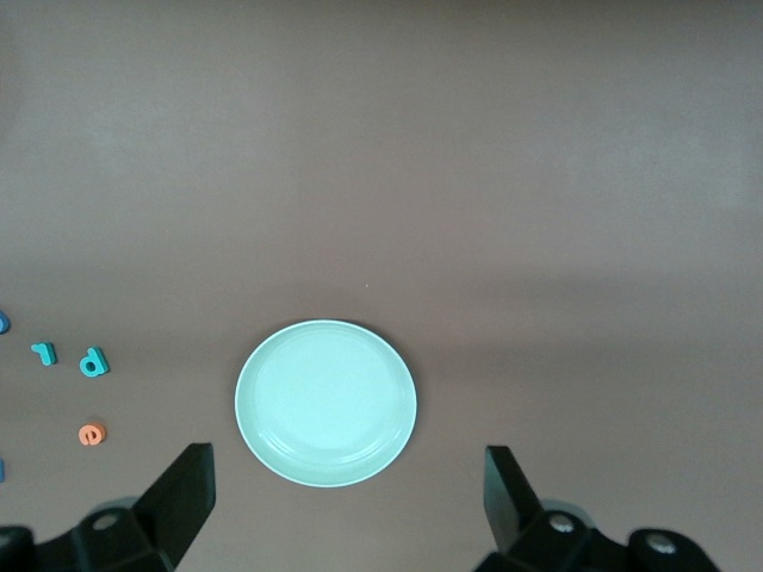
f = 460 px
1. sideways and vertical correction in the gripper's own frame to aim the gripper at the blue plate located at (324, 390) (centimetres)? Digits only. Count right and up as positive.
[-5.3, -9.7]
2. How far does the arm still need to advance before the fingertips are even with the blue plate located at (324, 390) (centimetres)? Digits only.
35.1
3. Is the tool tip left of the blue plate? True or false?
False.
